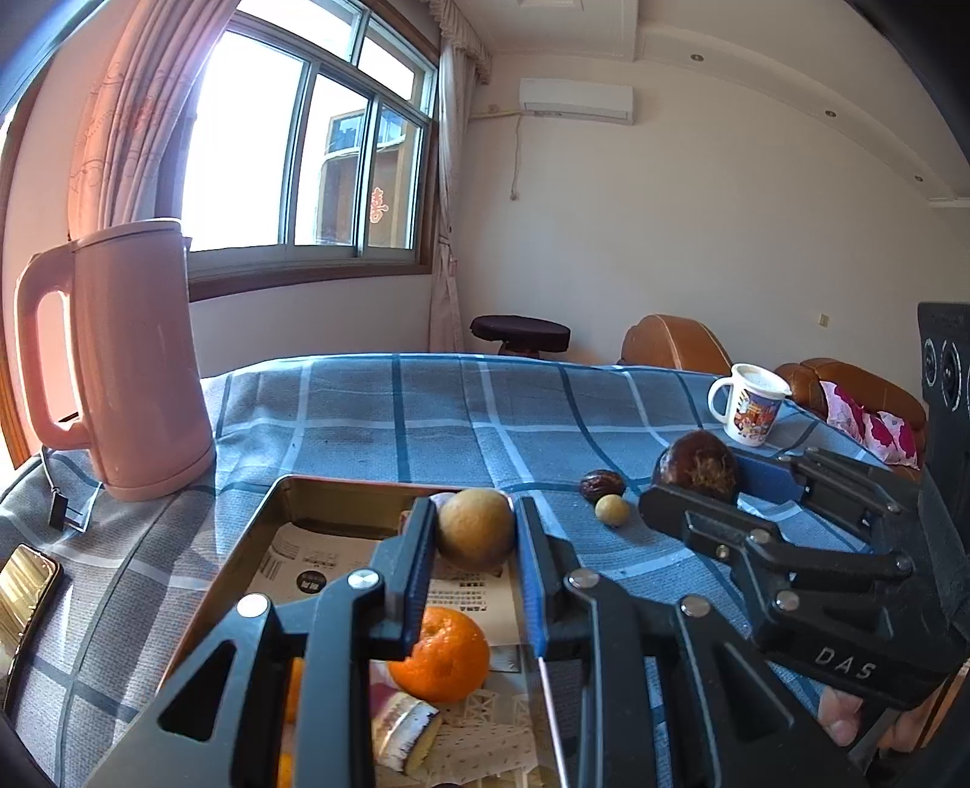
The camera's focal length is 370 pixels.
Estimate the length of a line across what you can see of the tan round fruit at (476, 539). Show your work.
Physical span ≈ 2.6 cm
Edge pixels: (474, 488), (478, 571)
Apparent span = √((478 − 474)² + (571 − 488)²) = 83 px
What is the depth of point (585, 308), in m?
2.382
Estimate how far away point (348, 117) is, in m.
1.279
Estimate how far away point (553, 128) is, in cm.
196.7
